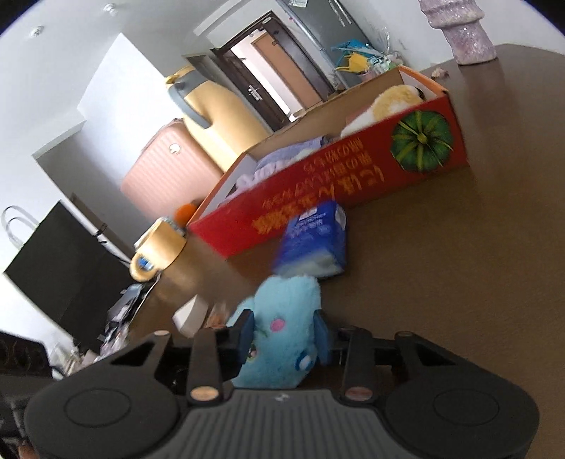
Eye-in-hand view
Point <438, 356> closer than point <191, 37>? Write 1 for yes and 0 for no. 1
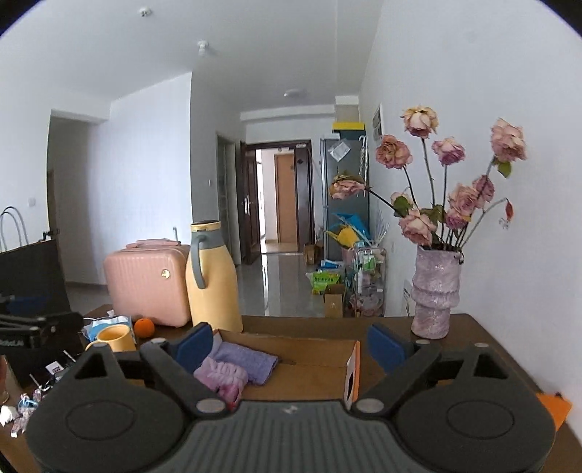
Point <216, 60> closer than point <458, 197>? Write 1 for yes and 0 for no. 0
